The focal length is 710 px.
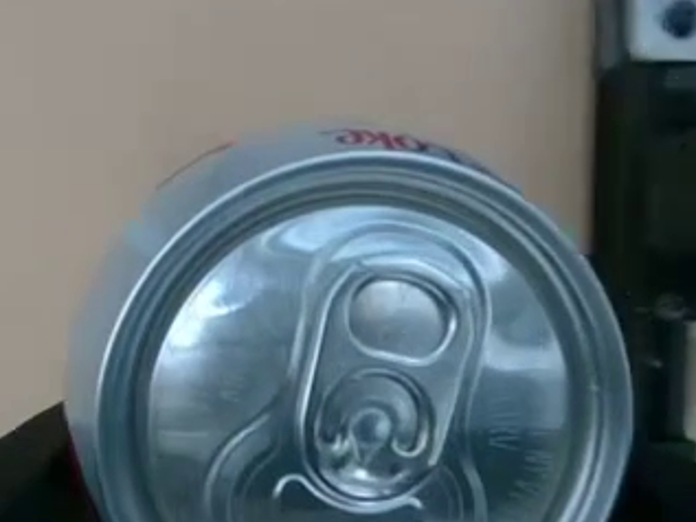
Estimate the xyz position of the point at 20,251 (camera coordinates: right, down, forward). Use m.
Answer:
(-0.086, -0.003, 0.177)

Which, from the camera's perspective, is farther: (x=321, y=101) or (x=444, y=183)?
(x=321, y=101)

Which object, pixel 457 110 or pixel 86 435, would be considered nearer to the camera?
pixel 86 435

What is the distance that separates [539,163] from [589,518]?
0.463 feet

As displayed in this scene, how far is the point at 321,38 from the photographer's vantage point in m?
0.192

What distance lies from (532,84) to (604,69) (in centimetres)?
1.9

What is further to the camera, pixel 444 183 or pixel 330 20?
pixel 330 20

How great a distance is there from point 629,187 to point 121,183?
133 mm

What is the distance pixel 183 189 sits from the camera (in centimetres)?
7.8

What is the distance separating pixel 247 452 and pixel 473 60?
153 millimetres

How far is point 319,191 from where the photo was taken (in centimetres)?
7.4

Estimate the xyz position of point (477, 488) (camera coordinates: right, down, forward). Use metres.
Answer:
(0.014, 0.025, 0.078)

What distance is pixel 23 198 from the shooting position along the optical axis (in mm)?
177

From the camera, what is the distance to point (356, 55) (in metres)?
0.194

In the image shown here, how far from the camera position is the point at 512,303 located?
0.257 feet

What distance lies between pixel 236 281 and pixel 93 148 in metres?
0.123

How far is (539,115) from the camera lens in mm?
206

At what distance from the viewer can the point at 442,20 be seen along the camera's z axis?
199mm

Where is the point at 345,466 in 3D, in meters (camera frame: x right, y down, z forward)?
(0.000, 0.022, 0.076)

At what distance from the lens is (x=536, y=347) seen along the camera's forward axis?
7.9 centimetres
